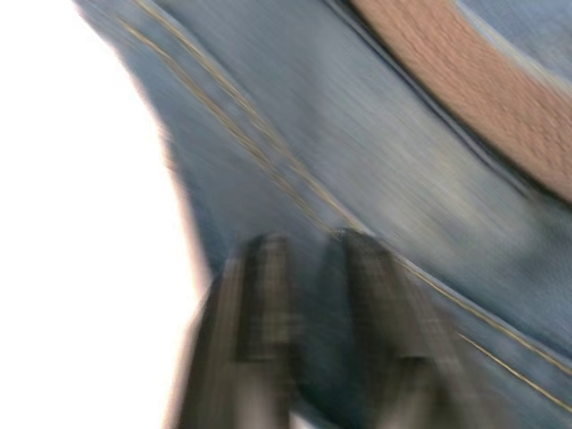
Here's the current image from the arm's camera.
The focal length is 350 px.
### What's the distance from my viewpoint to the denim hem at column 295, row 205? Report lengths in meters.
0.103 meters.

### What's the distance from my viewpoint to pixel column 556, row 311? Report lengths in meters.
0.098 meters.

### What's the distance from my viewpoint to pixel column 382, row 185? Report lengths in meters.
0.105 meters.

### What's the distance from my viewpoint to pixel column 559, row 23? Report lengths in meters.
0.103 meters.

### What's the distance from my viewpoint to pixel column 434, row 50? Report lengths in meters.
0.104 meters.

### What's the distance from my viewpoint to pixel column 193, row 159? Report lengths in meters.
0.105 meters.

